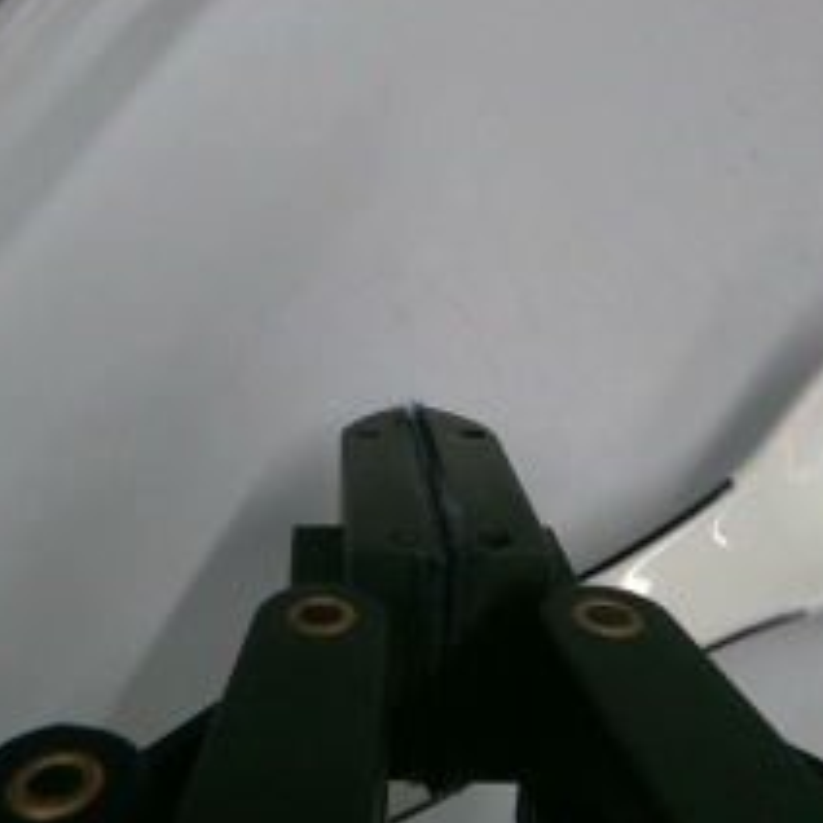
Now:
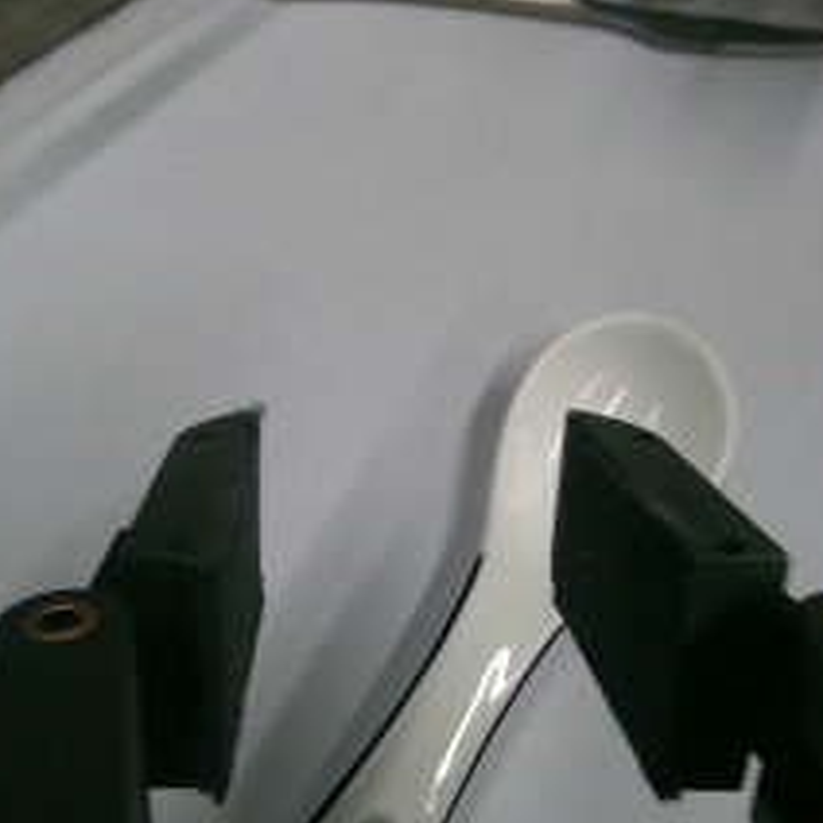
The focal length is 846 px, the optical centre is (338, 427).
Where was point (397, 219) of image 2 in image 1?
[602, 69]
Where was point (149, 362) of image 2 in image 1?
[298, 325]
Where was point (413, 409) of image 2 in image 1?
[652, 355]
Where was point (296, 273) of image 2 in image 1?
[475, 169]
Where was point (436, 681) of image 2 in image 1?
hidden
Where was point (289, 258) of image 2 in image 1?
[462, 147]
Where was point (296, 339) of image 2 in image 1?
[486, 268]
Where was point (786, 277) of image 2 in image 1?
out of view
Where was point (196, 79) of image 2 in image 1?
out of view
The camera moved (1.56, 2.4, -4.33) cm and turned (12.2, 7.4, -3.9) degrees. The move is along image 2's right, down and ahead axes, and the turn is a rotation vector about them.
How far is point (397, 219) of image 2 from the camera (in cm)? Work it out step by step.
In image 1: (602, 69)
Lens distortion: small
Corrected for the turn = (602, 69) rotated by (-12.2, -7.4, 3.9) degrees = (489, 287)
Shift in x = 489 - 397 = 92 px
Pixels from centre = 489 - 338 = 151 px
Depth = (focal length · move right - pixels from centre · move ahead) / shift = (846 · 1.56 - 151 · (-4.33)) / 92 = (1319.76 - (-653.83)) / 92 = 1973.59 / 92 = 21.5 cm
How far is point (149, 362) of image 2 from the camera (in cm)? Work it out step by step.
In image 1: (298, 325)
Lens distortion: small
Corrected for the turn = (298, 325) rotated by (-12.2, -7.4, 3.9) degrees = (188, 500)
Shift in y = 500 - 362 = 138 px
Pixels from centre = 500 - 427 = 73 px
Depth = (focal length · move down - pixels from centre · move ahead) / shift = (846 · 2.4 - 73 · (-4.33)) / 138 = (2030.4 - (-316.09)) / 138 = 2346.49 / 138 = 17.0 cm
